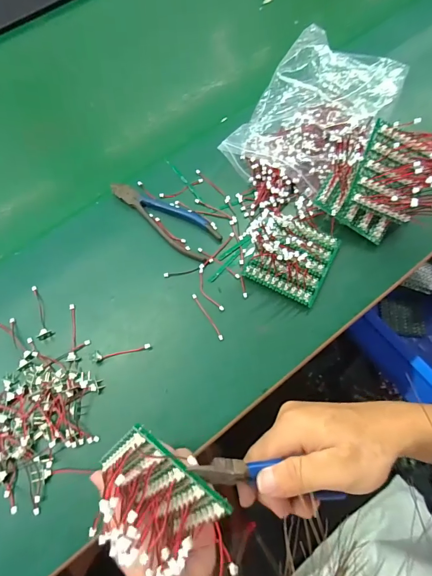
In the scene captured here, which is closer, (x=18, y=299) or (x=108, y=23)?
(x=18, y=299)

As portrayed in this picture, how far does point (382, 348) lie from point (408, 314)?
0.519 feet

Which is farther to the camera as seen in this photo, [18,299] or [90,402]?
[18,299]

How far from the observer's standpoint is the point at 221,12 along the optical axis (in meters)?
1.577

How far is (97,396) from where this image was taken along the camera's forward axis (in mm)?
358

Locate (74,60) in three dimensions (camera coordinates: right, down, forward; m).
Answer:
(-0.242, -0.390, 0.607)

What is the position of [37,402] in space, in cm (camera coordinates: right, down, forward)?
(-17.2, 11.1, 34.1)

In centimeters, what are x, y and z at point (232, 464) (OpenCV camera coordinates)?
(1.1, 12.5, 25.0)

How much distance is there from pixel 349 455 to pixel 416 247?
0.265 m

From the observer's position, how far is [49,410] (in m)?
0.342

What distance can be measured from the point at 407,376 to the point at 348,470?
18.77 inches

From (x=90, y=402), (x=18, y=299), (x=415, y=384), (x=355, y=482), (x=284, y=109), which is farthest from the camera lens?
(x=415, y=384)

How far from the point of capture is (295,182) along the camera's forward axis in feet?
1.353

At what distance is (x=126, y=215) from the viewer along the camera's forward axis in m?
0.423

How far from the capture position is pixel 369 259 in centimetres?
40.0

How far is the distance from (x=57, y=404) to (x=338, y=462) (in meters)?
0.259

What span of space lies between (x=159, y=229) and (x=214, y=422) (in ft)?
0.724

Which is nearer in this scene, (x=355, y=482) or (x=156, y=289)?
(x=355, y=482)

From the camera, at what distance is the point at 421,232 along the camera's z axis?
39.6 centimetres

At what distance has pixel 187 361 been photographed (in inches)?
14.39

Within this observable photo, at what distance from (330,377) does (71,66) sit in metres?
0.749

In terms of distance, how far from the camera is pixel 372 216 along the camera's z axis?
39.7 cm

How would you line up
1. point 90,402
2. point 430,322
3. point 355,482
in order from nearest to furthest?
point 355,482, point 90,402, point 430,322
